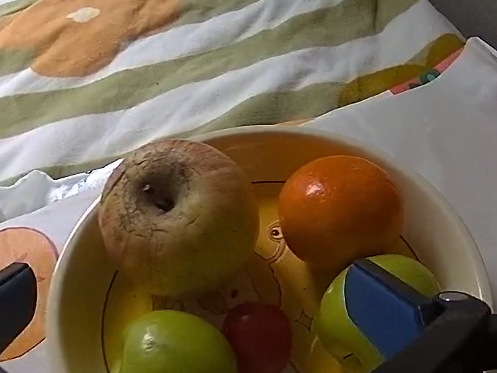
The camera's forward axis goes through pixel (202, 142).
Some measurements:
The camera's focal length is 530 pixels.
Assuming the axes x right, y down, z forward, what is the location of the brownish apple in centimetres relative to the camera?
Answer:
(-0.5, 2.7, 21.7)
